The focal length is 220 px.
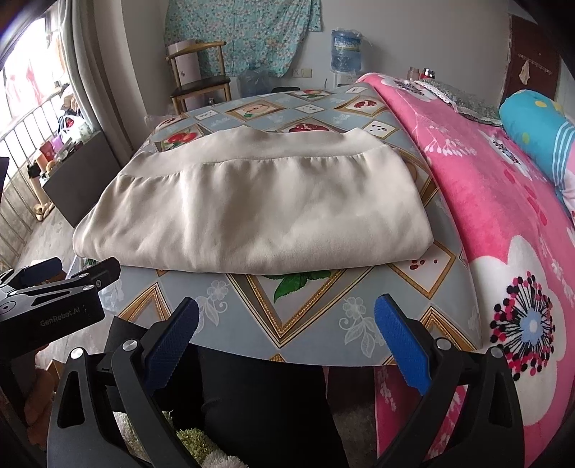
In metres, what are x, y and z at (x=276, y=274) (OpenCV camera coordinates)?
(-0.008, 0.034, 0.211)

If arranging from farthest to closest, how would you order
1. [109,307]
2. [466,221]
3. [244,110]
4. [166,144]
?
[244,110] → [166,144] → [466,221] → [109,307]

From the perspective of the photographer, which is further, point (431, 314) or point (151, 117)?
point (151, 117)

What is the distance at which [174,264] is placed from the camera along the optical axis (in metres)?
0.211

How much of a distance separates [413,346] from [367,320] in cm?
12.2

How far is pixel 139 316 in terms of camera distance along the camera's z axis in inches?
7.89

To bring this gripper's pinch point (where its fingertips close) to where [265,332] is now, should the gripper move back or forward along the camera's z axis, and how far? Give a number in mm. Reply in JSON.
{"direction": "forward", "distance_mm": 58}

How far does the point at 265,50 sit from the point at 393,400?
2.279 m

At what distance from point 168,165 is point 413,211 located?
1.201 ft

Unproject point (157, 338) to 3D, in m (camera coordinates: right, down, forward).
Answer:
(-0.051, 0.040, 0.072)

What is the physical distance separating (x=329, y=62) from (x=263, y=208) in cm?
200.0

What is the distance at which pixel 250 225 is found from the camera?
23.3cm

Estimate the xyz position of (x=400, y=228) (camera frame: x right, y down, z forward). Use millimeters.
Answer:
(115, -10, 198)

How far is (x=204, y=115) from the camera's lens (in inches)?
21.12

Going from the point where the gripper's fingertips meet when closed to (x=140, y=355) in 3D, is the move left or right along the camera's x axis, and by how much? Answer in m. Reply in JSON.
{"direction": "left", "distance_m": 0.056}

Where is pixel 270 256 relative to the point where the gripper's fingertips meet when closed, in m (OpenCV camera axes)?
(-0.014, -0.020, 0.076)

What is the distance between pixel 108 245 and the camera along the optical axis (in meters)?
0.221

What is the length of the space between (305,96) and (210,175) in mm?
497

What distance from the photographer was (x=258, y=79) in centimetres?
145.1

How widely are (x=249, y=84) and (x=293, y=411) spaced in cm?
197.8

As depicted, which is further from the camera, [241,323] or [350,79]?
[350,79]

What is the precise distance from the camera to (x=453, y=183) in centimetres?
28.0

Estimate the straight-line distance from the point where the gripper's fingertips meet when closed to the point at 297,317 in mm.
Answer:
73

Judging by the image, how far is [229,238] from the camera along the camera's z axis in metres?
0.216

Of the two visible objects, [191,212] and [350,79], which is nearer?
[191,212]

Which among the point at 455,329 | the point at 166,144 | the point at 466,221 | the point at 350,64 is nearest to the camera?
the point at 455,329

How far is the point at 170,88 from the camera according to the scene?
142.8cm
